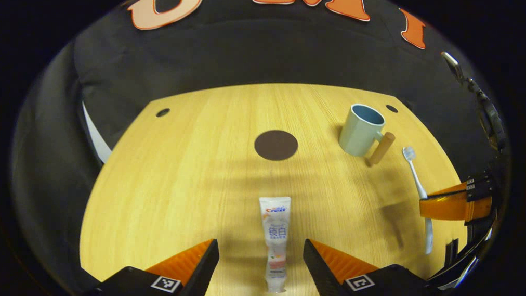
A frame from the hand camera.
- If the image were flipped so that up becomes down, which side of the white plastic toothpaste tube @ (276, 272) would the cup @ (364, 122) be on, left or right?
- right
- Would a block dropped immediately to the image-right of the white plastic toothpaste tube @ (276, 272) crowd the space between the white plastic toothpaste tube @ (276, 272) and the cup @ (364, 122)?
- yes
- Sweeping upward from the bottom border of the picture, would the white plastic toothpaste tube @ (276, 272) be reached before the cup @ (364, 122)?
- yes
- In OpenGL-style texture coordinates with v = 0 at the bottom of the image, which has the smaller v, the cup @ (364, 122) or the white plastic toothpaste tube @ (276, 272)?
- the white plastic toothpaste tube
